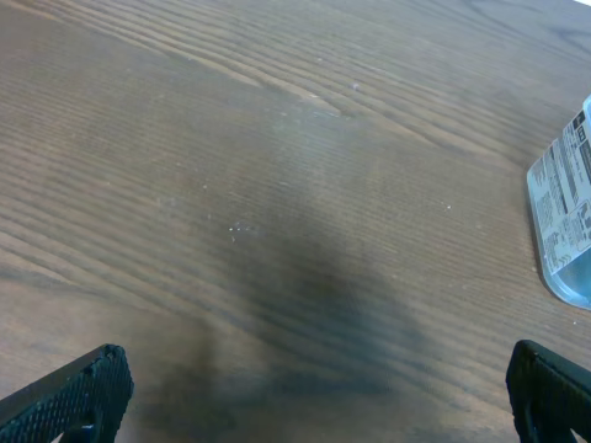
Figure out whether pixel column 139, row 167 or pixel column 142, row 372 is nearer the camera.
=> Pixel column 142, row 372
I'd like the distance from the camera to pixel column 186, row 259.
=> 21.6cm
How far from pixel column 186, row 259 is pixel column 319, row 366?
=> 8.9cm
